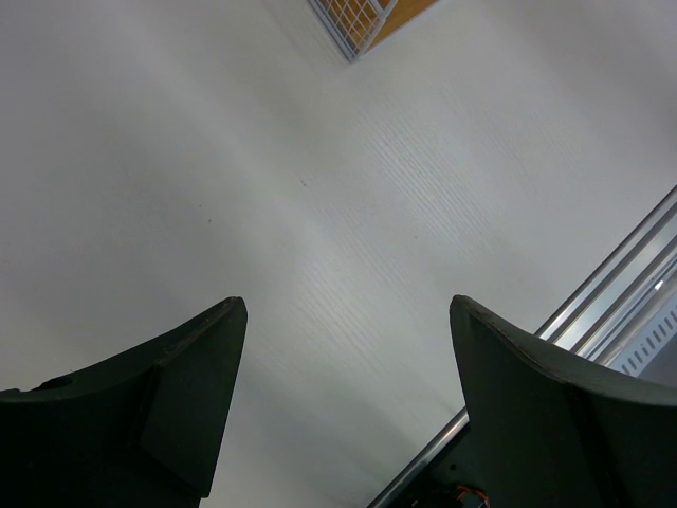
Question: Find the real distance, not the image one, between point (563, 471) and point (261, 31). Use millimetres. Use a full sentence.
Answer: A string stretched from point (563, 471) to point (261, 31) would measure 374 mm.

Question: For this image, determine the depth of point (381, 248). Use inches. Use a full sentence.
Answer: From where the picture was taken, point (381, 248) is about 15.2 in away.

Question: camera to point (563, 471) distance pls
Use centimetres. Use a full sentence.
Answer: Point (563, 471) has a depth from the camera of 7.0 cm.

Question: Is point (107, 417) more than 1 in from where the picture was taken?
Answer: yes

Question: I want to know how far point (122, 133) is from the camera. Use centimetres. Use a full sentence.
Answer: Point (122, 133) appears at a camera distance of 32.7 cm.

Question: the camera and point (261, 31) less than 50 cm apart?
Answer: yes

